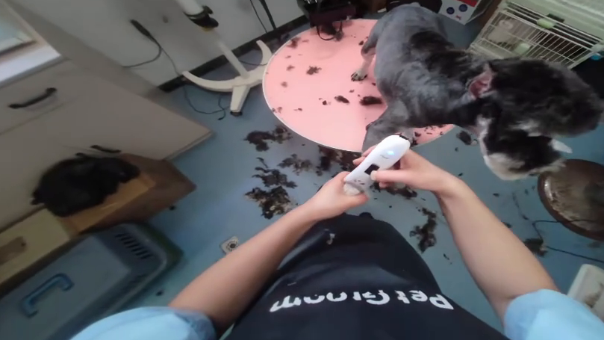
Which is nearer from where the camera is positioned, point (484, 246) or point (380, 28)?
point (484, 246)

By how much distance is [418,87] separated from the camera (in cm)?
31.3

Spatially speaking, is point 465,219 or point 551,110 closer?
point 551,110

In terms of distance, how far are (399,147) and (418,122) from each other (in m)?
0.097

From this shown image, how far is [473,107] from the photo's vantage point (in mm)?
250

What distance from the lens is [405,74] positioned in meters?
0.332

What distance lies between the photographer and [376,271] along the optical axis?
0.326 m

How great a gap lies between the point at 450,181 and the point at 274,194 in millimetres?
1320

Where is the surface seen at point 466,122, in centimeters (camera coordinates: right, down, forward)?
(22.3, -8.3, 27.6)

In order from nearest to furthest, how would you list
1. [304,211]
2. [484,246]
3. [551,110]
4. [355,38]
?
[551,110] → [484,246] → [304,211] → [355,38]

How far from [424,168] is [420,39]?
0.303m

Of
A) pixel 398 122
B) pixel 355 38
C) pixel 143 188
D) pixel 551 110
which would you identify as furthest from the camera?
pixel 143 188

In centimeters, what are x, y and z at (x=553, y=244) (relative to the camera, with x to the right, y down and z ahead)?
(134.0, 54.4, 114.3)

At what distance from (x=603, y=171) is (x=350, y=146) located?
183.3cm

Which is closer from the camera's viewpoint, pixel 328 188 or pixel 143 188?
pixel 328 188

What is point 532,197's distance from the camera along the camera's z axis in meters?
1.229

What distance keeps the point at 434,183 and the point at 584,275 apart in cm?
162.4

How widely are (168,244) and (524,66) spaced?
1877mm

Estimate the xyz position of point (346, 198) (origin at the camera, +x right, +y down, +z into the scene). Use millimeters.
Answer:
(77, 62, 409)

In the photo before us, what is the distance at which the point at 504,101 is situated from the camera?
8.15 inches

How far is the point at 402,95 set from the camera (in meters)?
0.340

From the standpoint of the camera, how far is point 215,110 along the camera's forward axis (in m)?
1.790

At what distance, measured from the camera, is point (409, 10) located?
381 mm
